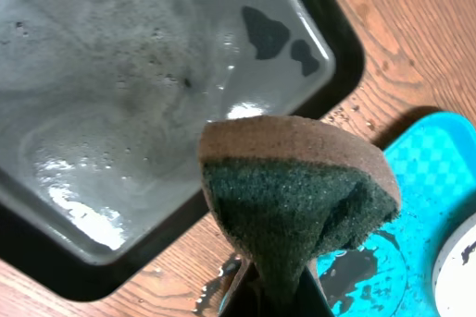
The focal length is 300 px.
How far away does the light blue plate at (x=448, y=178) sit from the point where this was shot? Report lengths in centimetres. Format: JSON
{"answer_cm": 30.4}

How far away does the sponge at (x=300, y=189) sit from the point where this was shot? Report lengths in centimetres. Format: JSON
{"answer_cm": 6.9}

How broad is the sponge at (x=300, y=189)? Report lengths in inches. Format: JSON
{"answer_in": 1.7}

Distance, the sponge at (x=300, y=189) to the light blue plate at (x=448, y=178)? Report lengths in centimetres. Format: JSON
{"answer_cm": 29.0}

